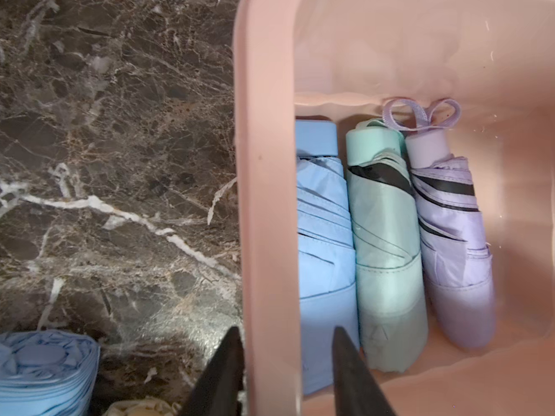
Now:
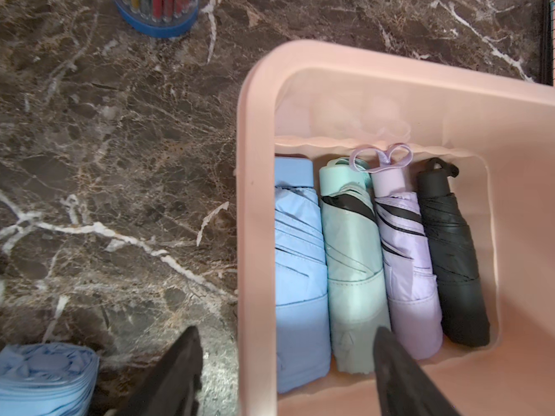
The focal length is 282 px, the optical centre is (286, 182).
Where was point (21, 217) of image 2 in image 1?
[4, 189]
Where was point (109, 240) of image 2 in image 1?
[107, 216]
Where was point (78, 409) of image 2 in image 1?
[76, 407]
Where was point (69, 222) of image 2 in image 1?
[60, 196]
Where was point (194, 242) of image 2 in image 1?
[205, 220]
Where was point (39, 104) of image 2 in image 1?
[17, 53]
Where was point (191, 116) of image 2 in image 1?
[199, 70]
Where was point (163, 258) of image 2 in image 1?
[169, 237]
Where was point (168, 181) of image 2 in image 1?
[172, 149]
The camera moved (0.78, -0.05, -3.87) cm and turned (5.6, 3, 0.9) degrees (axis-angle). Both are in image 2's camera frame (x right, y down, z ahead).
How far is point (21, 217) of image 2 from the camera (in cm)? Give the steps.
Match in image 1: (4, 189)
Lens distortion: small
Without the rotation = (4, 189) rotated by (-5.6, -3, -0.9) degrees = (-29, 223)
Parallax in x = -29 − 21 = -50 px
Pixels from centre = -29 − 286 = -315 px
Depth = (focal length × move right − pixels from centre × move ahead) / parallax = (282 × 0.78 − (-315) × (-3.87)) / (-50) = (219.96 − 1219.05) / (-50) = -999.09 / (-50) = 20.0 cm
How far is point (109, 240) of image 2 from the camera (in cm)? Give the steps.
Match in image 1: (107, 216)
Lens distortion: small
Without the rotation = (107, 216) rotated by (-5.6, -3, -0.9) degrees = (83, 249)
Parallax in x = 83 − 109 = -26 px
Pixels from centre = 83 − 286 = -203 px
Depth = (focal length × move right − pixels from centre × move ahead) / parallax = (282 × 0.78 − (-203) × (-3.87)) / (-26) = (219.96 − 785.61) / (-26) = -565.65 / (-26) = 21.8 cm
